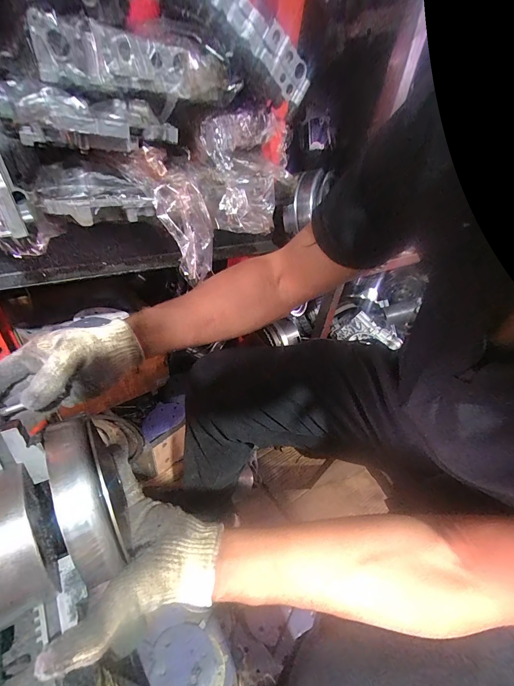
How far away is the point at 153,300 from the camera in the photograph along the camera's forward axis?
3.066 ft

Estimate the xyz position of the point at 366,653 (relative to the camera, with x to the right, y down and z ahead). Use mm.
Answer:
(86, 244, 229)

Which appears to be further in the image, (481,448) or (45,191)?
(45,191)

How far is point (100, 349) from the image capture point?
0.344 m

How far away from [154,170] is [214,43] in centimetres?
17.9

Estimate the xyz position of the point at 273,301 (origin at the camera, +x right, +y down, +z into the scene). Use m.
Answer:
(0.021, -0.054, 0.441)

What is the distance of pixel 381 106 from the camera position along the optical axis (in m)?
0.552

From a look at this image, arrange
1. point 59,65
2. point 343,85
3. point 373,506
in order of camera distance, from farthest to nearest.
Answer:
point 373,506 > point 343,85 > point 59,65

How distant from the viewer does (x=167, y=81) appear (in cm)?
42.6

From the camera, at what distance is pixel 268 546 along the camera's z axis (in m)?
0.277

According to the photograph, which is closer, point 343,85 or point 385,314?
point 343,85

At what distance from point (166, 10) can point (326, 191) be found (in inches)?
15.07

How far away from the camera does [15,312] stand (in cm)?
73.0

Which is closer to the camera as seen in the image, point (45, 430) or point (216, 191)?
point (45, 430)

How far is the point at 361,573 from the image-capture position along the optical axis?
248mm

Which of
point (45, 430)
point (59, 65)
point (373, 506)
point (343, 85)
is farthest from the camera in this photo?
point (373, 506)

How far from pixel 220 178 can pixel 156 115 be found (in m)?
0.153

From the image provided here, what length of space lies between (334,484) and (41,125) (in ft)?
3.015

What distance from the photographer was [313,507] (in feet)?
2.636

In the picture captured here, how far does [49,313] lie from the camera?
772 millimetres

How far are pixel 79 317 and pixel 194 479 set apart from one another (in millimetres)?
445

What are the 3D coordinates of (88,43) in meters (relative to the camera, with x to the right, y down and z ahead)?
(-0.186, -0.323, 0.370)

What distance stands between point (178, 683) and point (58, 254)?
2.560 feet
